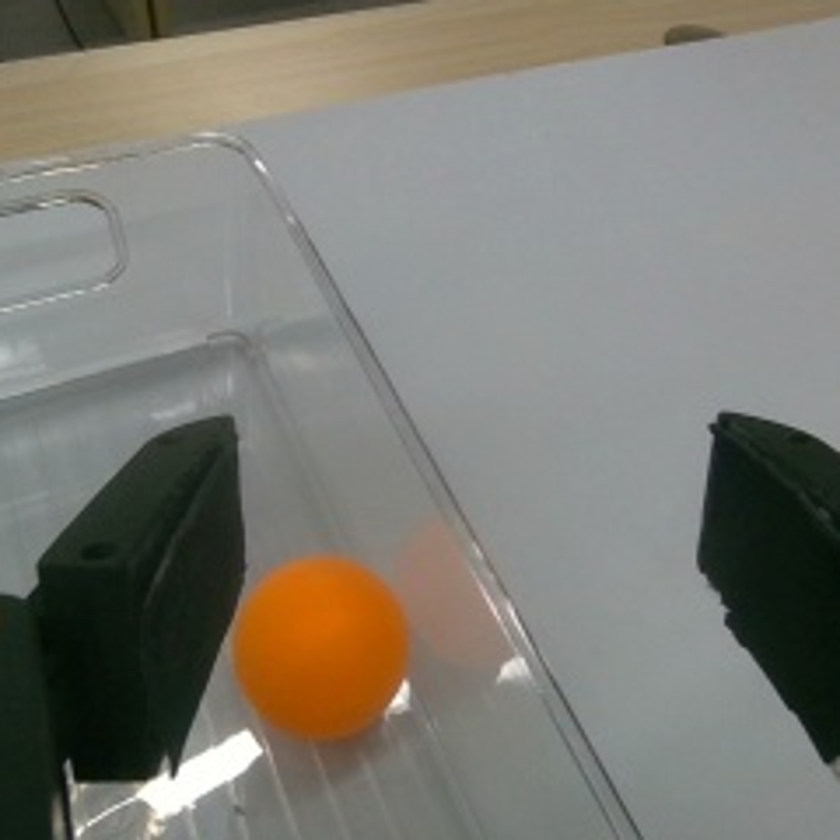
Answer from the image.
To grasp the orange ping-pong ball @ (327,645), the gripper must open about 0.038 meters.
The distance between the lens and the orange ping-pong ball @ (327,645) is 0.163 meters.
